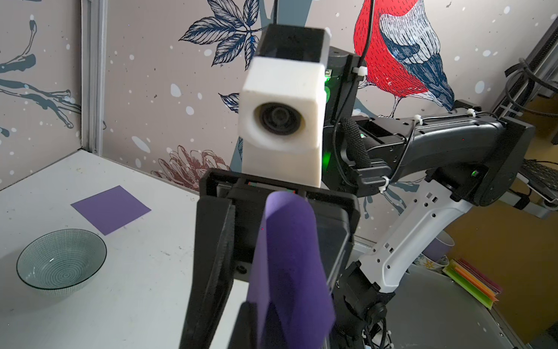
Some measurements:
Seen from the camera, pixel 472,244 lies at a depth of 87.5cm.
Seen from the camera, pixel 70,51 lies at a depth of 61.0cm.
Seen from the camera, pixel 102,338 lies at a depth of 36.7cm.
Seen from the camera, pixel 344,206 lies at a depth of 16.2cm.
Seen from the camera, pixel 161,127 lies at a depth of 72.4cm.
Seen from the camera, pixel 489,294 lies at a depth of 79.1cm.
